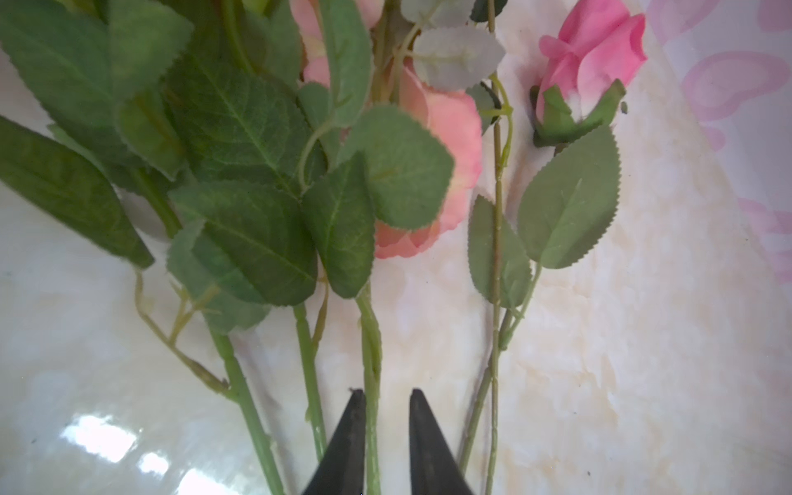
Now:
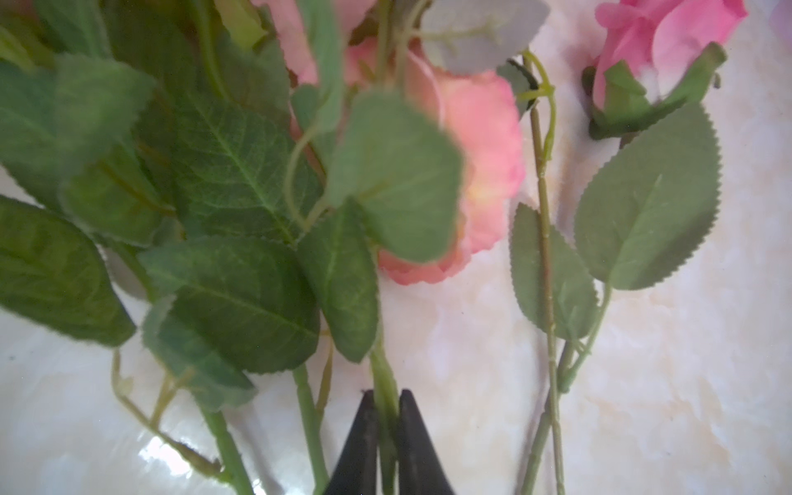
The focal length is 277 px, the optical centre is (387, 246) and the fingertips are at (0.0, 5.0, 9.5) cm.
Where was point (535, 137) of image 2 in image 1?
[496, 146]
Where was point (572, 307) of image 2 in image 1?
[512, 282]
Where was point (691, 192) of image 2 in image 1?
[600, 194]
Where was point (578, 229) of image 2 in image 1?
[520, 219]
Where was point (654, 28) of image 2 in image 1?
[579, 62]
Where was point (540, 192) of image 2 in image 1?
[497, 191]
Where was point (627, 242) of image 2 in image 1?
[554, 231]
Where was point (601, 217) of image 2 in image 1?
[538, 210]
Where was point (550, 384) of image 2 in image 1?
[493, 346]
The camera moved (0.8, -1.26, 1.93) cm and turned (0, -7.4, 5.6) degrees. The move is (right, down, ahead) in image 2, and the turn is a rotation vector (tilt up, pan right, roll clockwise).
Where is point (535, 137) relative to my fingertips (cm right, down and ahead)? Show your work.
In image 1: (496, 146)
Lens distortion: small, but non-square pixels can throw off triangulation
Depth by eye ≈ 13.1 cm
Right of the camera ≈ 7.0 cm
Down from the camera ≈ -4.8 cm
Offset = (right, down, depth) - fingertips = (7.0, -4.8, 13.1) - (0.0, 5.0, 9.5) = (7.0, -9.8, 3.6) cm
Between the fingers? no
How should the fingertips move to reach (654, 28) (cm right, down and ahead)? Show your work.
In image 1: (579, 62)
Lens distortion: small, but non-square pixels can throw off triangulation
Depth by eye ≈ 10.7 cm
Right of the camera ≈ 10.4 cm
Down from the camera ≈ -7.9 cm
Offset = (right, down, depth) - fingertips = (10.4, -7.9, 10.7) - (0.0, 5.0, 9.5) = (10.4, -12.9, 1.2) cm
Between the fingers? no
